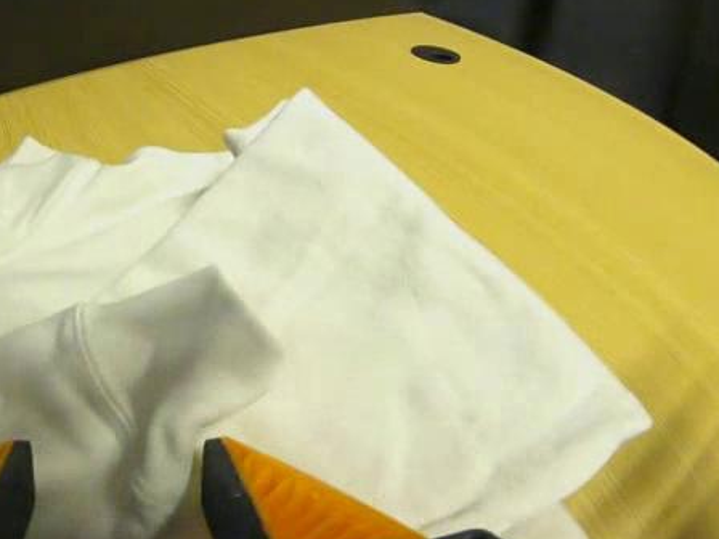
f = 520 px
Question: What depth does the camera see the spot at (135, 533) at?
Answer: 12.0 cm

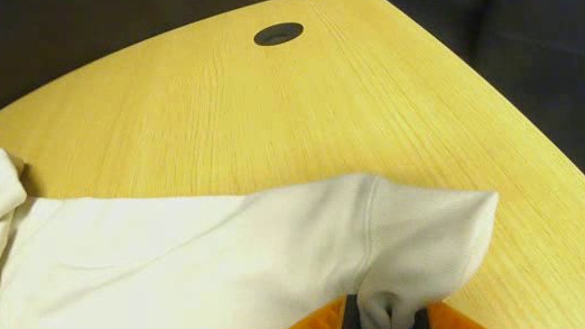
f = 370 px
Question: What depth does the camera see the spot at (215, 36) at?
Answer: 40.3 cm

